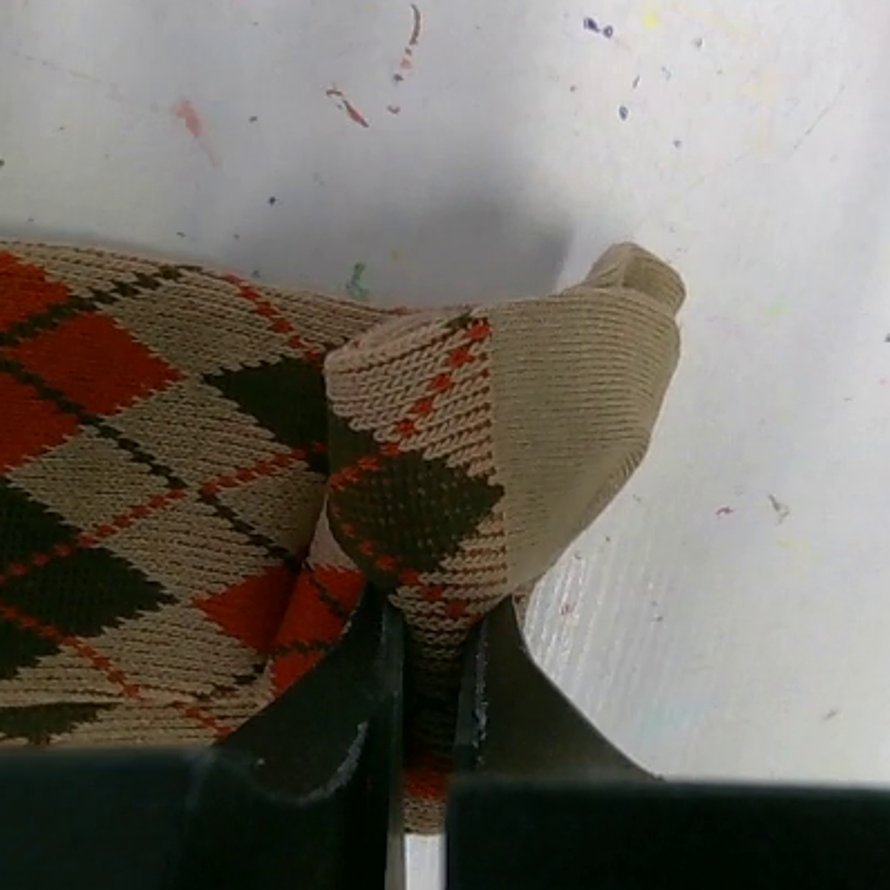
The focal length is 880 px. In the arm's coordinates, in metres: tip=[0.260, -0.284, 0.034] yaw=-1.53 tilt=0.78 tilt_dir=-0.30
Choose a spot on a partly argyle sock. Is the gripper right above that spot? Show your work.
Partly argyle sock: pixel (95, 493)
Spot straight below the gripper: (415, 568)
Error right in the picture ≈ -0.056 m
Error up in the picture ≈ 0.020 m
Picture right, in the arm's axes = (cos(yaw), sin(yaw)) = (cos(-1.53), sin(-1.53)) = (0.041, -0.999)
Picture up, in the arm's axes = (-sin(yaw), cos(yaw)) = (0.999, 0.041)
Move = error right * picture right + error up * picture up = -0.056 * (0.041, -0.999) + 0.020 * (0.999, 0.041) = (0.018, 0.057) m
New position = tip + move = (0.260, -0.284) + (0.018, 0.057) = (0.278, -0.227) m
Distance to move = sqrt(0.018^2 + 0.057^2) = 0.060 m
Lined up (within 0.02 m)? 0.060 >= 0.02, so no
